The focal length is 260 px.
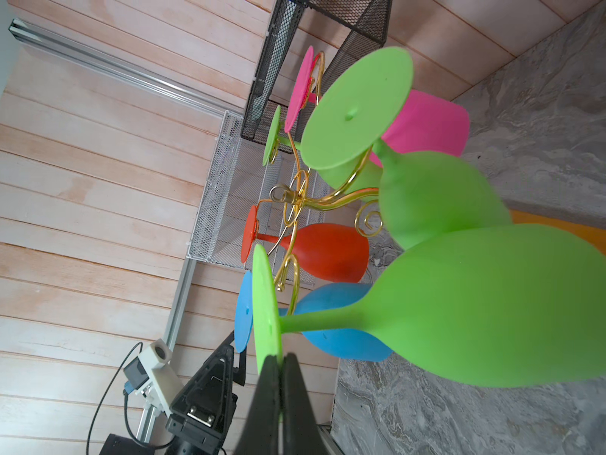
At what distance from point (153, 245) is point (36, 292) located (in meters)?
0.258

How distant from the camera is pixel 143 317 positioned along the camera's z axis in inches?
23.02

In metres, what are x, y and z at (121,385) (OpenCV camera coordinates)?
(-0.423, 0.345, 0.553)

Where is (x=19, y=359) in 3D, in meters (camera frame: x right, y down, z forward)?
(-0.612, 0.269, 0.491)

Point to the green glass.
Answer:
[503,307]

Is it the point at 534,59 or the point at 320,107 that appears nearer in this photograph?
the point at 320,107

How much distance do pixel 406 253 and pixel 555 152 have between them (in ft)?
1.218

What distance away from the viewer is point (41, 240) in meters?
0.527

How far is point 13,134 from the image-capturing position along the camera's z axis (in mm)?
524

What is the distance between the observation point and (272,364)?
0.084 m

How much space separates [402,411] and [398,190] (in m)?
0.458

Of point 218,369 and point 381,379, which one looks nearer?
point 218,369

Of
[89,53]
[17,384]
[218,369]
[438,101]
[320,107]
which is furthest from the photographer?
[89,53]

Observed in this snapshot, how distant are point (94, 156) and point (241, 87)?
40.1cm

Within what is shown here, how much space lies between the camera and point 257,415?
0.065m

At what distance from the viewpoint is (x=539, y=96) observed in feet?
1.287

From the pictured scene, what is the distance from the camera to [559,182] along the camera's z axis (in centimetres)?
34.7

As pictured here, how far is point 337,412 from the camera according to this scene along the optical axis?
2.082 ft
